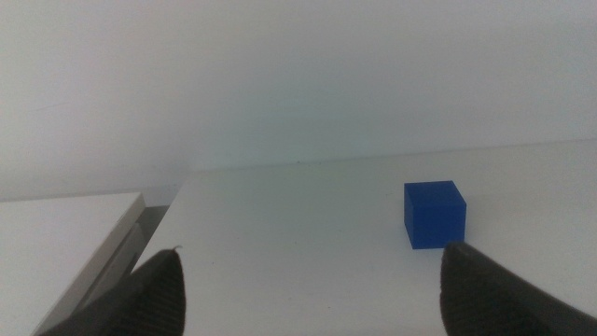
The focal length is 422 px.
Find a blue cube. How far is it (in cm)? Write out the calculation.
Location: (434, 214)
Edge pixels: (435, 181), (435, 247)
Size in pixels = 247 − 181 = 66 px
Actual size ≈ 6.7 cm
Depth = focal length × actual size ÷ size in pixels = 422 × 6.7 ÷ 66 = 42.8 cm
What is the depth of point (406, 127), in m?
0.614
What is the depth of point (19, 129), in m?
0.634
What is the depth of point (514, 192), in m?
0.505
